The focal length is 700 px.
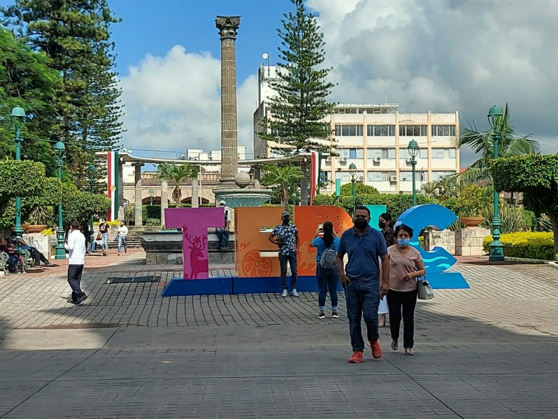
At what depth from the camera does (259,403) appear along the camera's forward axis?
580 cm

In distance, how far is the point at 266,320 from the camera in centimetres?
1156

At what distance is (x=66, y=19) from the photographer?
44.4m

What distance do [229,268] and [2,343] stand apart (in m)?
10.2

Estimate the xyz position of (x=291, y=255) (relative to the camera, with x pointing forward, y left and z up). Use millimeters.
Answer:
(13797, -257, -916)

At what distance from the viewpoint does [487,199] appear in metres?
33.4

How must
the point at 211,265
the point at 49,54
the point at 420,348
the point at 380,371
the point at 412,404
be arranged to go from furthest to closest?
the point at 49,54, the point at 211,265, the point at 420,348, the point at 380,371, the point at 412,404

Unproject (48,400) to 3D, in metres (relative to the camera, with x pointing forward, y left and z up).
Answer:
(6.00, 1.99, -1.65)

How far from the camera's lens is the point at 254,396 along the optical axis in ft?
19.8

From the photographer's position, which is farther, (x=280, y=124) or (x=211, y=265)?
(x=280, y=124)

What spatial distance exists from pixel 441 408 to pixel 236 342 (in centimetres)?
450

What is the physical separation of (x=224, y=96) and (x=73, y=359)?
2520 centimetres

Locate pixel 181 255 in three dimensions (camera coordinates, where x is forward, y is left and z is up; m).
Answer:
(22.22, 3.12, -1.47)

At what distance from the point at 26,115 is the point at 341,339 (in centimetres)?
3215

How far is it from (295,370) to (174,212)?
8337mm

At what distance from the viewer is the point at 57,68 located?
45651 mm

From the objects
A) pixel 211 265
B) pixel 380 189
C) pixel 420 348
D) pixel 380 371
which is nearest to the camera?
pixel 380 371

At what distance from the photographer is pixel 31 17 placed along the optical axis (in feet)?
145

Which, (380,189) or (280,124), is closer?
(280,124)

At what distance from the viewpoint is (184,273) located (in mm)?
14923

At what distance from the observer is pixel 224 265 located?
68.9ft

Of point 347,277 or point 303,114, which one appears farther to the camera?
point 303,114

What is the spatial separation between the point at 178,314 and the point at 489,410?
25.2ft
